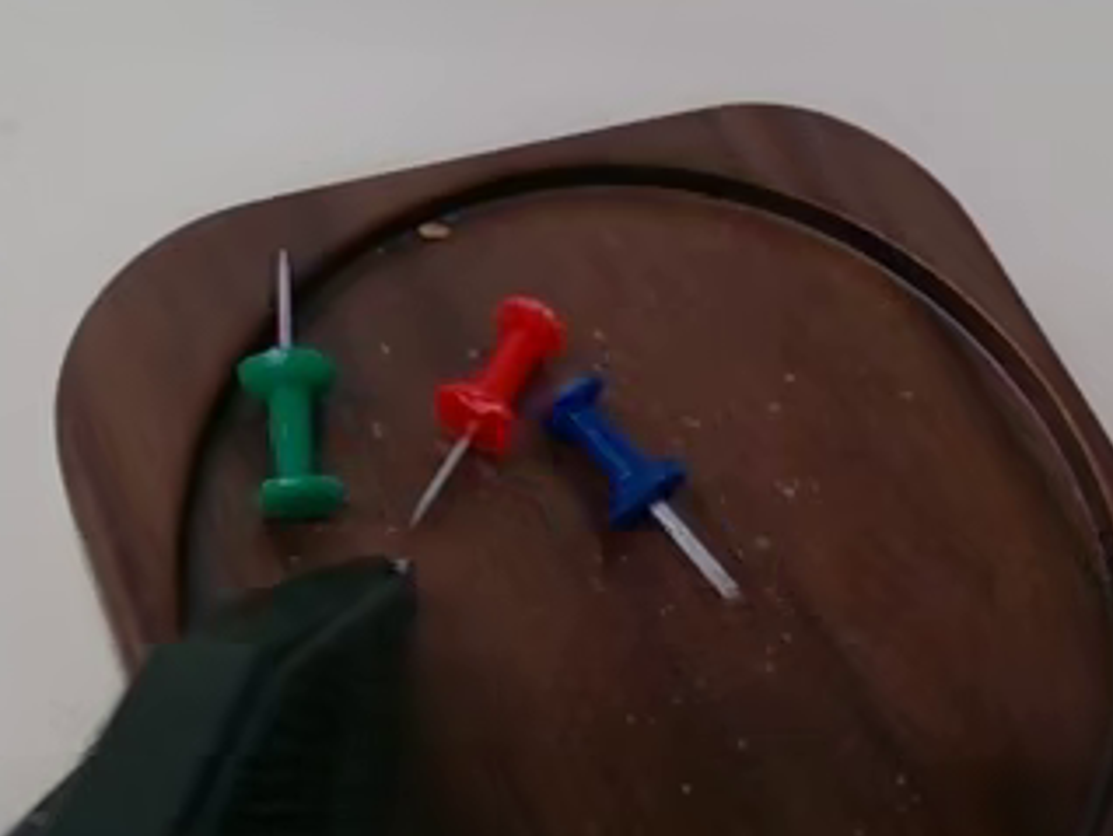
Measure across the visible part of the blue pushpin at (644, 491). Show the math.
True span ≈ 2.4 cm
Opposite edges: (555, 399), (737, 588)
Span in the image = √((737 − 555)² + (588 − 399)²) = 262 px
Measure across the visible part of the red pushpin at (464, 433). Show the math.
True span ≈ 2.4 cm
Opposite edges: (413, 527), (536, 303)
Span in the image = √((536 − 413)² + (527 − 303)²) = 256 px
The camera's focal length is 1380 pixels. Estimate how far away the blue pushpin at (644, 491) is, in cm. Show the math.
Distance = focal length × true span / span in the image = 1380 × 2.4 / 262 = 12.6 cm
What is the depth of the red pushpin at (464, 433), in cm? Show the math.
Distance = focal length × true span / span in the image = 1380 × 2.4 / 256 = 12.9 cm
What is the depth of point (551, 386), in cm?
13.1
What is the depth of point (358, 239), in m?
0.13
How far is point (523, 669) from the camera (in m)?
0.12
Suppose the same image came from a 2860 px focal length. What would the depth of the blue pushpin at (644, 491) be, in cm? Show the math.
Distance = focal length × true span / span in the image = 2860 × 2.4 / 262 = 26.2 cm
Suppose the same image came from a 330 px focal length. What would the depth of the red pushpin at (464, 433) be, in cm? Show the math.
Distance = focal length × true span / span in the image = 330 × 2.4 / 256 = 3.1 cm
